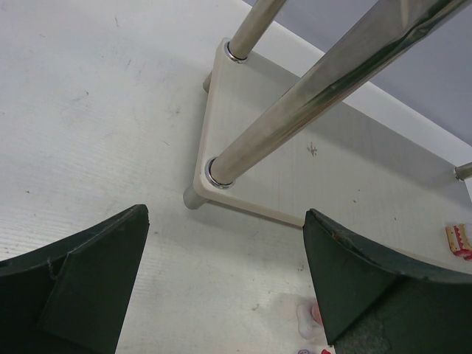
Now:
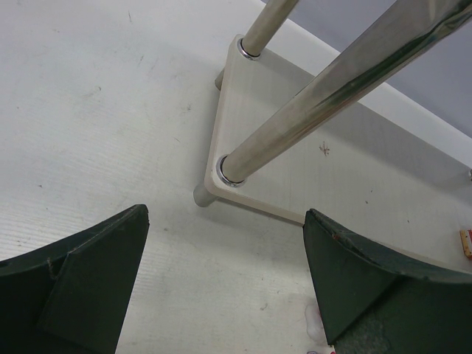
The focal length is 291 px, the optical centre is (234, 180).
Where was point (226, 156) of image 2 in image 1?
[215, 159]
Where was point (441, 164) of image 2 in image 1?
[426, 163]
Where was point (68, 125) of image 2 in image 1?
[56, 130]
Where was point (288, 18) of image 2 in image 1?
[275, 21]
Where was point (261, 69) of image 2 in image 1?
[248, 72]
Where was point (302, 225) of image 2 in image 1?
[293, 225]
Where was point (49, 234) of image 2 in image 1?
[38, 240]
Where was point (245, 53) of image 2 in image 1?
[232, 56]
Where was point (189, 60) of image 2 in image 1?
[177, 63]
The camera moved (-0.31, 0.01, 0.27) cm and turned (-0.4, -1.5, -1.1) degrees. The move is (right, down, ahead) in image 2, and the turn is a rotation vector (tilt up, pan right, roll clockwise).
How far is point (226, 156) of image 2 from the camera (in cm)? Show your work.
In image 1: (215, 159)
Lens distortion: small
Corrected for the turn = (215, 159) rotated by (0.4, 1.5, 1.1) degrees = (223, 157)
Shift in x = 223 - 226 = -3 px, too small to triangulate
Estimated depth ~ 24.5 cm
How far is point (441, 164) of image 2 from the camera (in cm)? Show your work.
In image 1: (426, 163)
Lens distortion: small
Corrected for the turn = (426, 163) rotated by (0.4, 1.5, 1.1) degrees = (438, 164)
Shift in x = 438 - 441 = -3 px, too small to triangulate
Estimated depth ~ 45.7 cm
